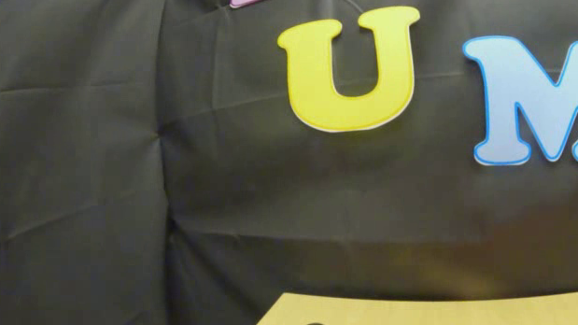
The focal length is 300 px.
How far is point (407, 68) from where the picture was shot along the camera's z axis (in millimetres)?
654

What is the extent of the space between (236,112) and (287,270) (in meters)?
0.536

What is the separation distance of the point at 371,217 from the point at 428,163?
0.638 ft

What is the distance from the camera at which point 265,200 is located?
808 mm

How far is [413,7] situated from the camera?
2.175 ft

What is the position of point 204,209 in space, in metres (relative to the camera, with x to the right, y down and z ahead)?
(-0.274, 0.159, 0.911)

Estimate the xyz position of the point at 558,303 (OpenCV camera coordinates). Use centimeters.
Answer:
(61.5, 35.9, 40.3)

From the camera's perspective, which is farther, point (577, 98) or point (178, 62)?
point (178, 62)

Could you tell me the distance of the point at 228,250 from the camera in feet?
2.812

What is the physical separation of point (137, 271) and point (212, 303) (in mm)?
288

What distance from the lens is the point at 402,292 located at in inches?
24.80

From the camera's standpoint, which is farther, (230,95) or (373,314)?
(230,95)

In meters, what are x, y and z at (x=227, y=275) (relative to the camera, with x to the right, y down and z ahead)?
(-0.208, 0.386, 0.864)

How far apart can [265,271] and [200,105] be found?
62.8 cm

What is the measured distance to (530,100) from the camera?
50.0 centimetres

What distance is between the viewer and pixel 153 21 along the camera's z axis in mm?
1109

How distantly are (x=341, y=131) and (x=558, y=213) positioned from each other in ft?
1.877

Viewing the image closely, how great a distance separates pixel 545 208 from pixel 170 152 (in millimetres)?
1123

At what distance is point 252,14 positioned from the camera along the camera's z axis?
36.34 inches

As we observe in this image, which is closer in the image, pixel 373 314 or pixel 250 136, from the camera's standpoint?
pixel 373 314

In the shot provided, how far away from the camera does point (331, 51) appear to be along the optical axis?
76.4 centimetres
